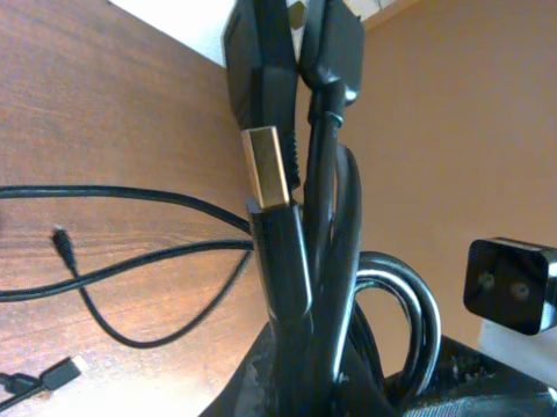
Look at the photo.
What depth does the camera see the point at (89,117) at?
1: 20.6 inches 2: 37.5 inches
1
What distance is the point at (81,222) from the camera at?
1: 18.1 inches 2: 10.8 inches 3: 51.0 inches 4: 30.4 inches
1
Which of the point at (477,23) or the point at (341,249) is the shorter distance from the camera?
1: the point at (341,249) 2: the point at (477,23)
1
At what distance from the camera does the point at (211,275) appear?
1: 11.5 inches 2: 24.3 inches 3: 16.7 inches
2
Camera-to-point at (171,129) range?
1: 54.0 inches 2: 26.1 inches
2
